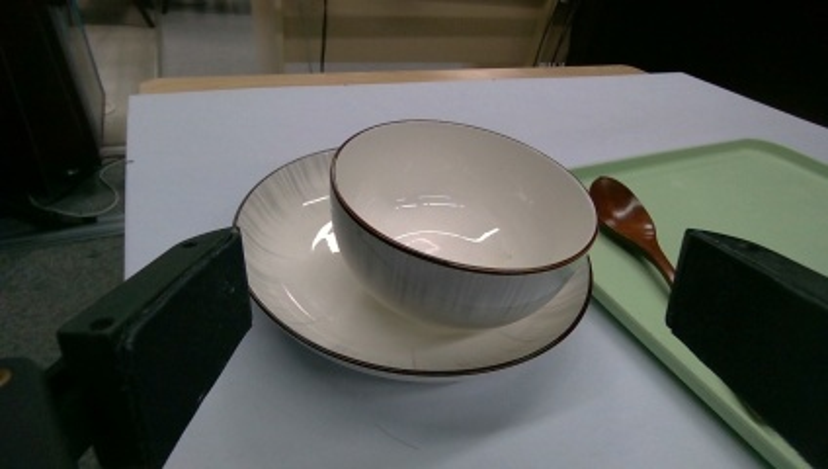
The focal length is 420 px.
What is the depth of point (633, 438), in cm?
17.6
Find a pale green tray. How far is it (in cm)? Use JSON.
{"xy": [743, 188], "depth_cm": 37.5}
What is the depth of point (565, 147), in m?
0.400
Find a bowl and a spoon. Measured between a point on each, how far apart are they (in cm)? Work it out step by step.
Bowl: at (463, 219), depth ~ 23.0 cm
Spoon: at (625, 219), depth ~ 28.7 cm
Offset across the image ~ 11.8 cm
Depth offset = 28.7 - 23.0 = 5.7 cm
Straight-line distance = sqrt(offset across the image**2 + depth offset**2) = sqrt(11.8**2 + 5.7**2) = 13.1 cm
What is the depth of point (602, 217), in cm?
28.8
